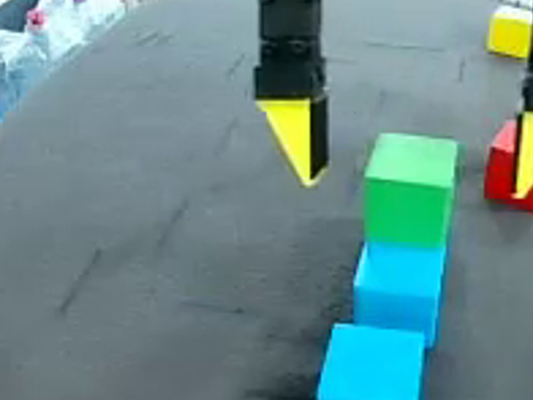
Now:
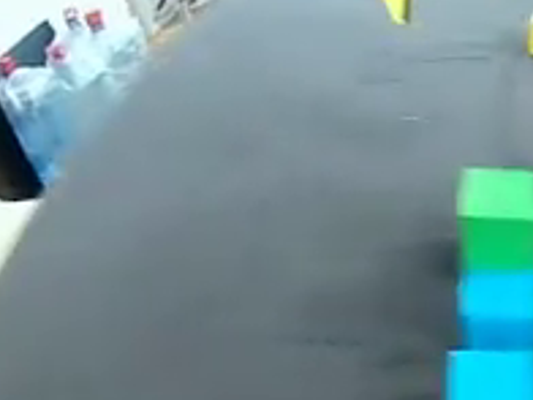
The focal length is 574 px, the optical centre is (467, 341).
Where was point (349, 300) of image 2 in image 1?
[250, 270]
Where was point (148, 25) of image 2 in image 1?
[129, 3]
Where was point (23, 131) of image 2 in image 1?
out of view
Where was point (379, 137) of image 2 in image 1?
hidden
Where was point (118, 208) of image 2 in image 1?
[46, 162]
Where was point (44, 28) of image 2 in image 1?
out of view
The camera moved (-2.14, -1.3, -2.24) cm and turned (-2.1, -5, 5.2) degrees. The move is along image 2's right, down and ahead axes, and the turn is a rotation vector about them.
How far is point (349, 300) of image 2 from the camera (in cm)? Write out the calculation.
In image 1: (250, 270)
Lens distortion: too large to triangulate
Depth by eye ≈ 26.8 cm
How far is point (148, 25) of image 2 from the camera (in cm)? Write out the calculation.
In image 1: (129, 3)
Lens distortion: too large to triangulate
Depth by eye ≈ 219.2 cm
